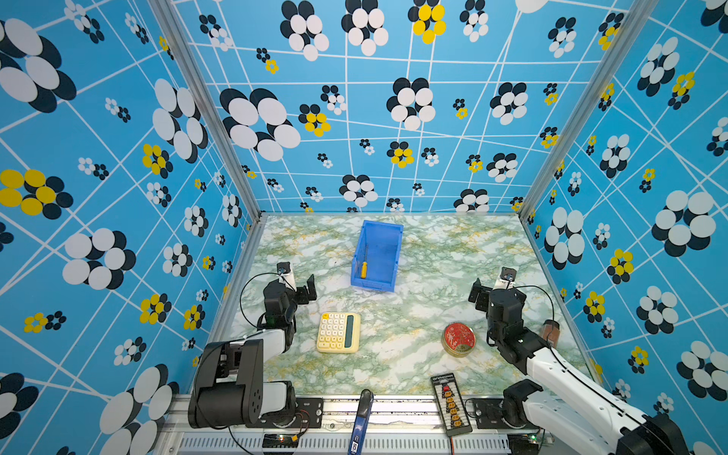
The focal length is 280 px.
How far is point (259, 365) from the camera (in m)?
0.474
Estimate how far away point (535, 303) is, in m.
0.955
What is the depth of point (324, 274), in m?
1.037
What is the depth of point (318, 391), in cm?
79.0
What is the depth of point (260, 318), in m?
0.709
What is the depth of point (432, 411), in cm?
78.4
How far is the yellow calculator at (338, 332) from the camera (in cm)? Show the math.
Physical span: about 11.8 cm
Edge pixels: (338, 313), (338, 352)
Span in pixels = 352 - 313 = 39 px
Depth = focal length * physical span / span in pixels = 280 * 11.8 / 39 = 84.7 cm
